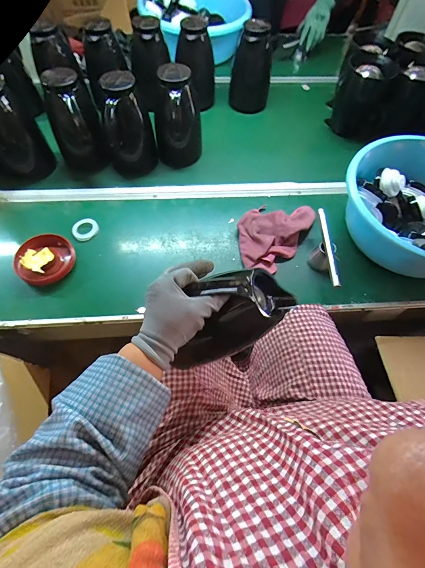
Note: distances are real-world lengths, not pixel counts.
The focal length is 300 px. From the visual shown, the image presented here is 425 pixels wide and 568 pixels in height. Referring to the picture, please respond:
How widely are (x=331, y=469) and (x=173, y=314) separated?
20.7cm

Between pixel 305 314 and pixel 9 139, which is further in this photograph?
pixel 9 139

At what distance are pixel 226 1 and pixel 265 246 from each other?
1.05 meters

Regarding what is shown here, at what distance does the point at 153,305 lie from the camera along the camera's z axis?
1.152ft

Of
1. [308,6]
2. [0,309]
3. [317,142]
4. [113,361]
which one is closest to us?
[113,361]

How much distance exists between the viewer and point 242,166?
1157 millimetres

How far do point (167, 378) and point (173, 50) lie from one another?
974 mm

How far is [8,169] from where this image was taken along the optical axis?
76.6cm

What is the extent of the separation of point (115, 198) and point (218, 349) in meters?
0.52

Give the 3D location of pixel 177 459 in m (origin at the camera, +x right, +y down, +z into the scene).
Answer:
(-0.037, 0.184, 0.315)

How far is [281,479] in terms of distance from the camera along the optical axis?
228 mm

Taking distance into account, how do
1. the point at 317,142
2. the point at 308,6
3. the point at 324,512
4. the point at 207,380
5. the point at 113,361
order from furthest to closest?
1. the point at 308,6
2. the point at 317,142
3. the point at 207,380
4. the point at 113,361
5. the point at 324,512

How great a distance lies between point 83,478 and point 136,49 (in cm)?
100.5

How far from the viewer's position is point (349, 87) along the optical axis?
84.9 centimetres

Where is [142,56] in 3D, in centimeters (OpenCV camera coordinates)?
(-19.6, -64.0, 84.4)

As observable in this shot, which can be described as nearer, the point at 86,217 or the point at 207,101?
the point at 86,217

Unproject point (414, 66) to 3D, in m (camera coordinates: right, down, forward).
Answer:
(0.582, -0.628, 0.865)

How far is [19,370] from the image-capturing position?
63.2 centimetres

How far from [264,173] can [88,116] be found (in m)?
0.66

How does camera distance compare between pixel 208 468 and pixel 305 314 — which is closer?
pixel 208 468

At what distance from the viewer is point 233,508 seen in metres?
0.21

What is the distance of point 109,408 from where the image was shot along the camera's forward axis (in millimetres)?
295

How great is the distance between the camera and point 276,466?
24.2 cm
